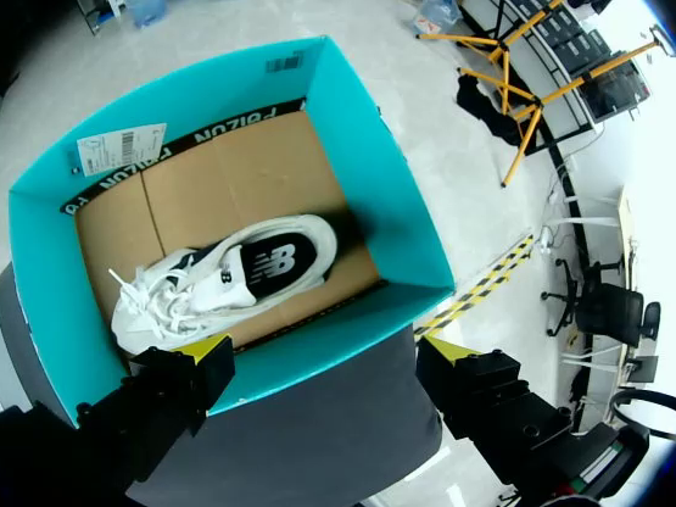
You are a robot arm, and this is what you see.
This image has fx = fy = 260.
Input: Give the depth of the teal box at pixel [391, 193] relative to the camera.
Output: 240 millimetres
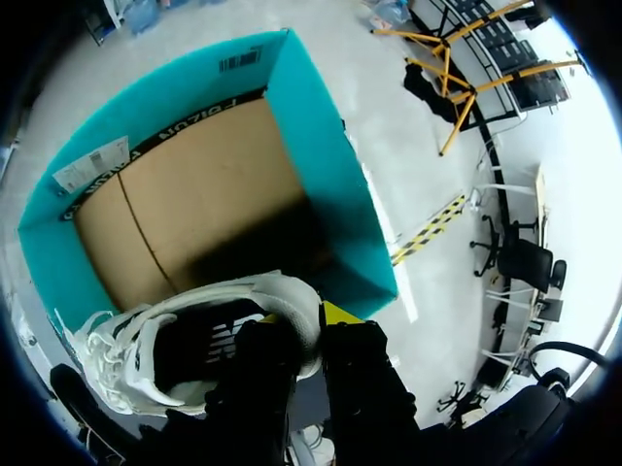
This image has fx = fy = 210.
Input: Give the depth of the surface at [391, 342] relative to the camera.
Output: 1387 millimetres
